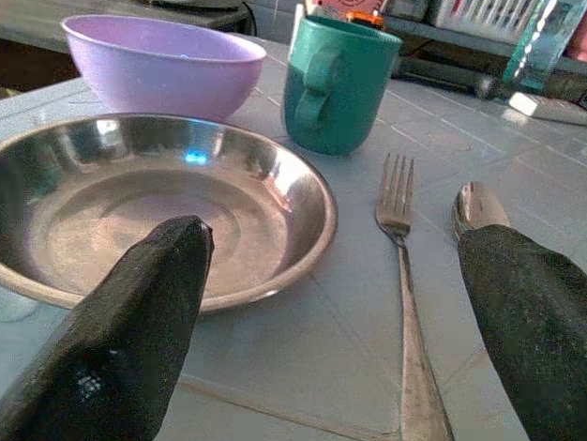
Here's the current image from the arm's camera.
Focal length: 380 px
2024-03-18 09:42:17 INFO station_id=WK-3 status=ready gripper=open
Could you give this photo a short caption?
Dishes and cutlery on a tiled surface
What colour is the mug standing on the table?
Dark green
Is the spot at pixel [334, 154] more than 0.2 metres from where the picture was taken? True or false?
True
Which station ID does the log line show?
WK-3
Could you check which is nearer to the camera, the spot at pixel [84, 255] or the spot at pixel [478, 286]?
spot at pixel [478, 286]
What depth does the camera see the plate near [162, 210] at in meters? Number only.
0.197
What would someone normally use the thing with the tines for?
Picking up food to eat
